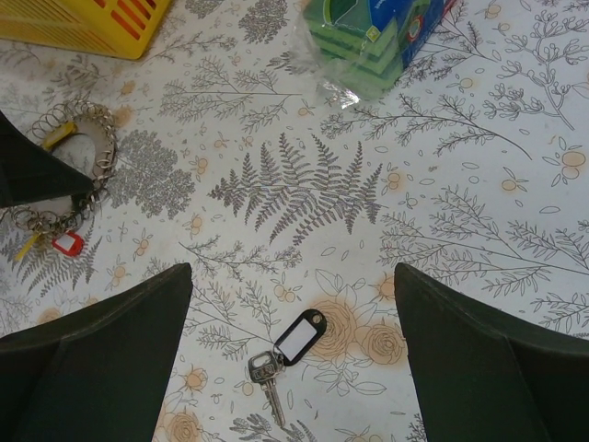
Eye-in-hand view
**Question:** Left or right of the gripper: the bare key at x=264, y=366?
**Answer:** Left.

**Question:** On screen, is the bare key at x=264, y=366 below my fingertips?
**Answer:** Yes.

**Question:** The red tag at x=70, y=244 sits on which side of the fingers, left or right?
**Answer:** Left.

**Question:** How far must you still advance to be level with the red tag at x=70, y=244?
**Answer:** 14.6 centimetres.

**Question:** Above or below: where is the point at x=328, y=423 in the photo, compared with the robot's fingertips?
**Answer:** Below.

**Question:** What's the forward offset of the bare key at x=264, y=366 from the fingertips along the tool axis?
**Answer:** 1.2 centimetres.

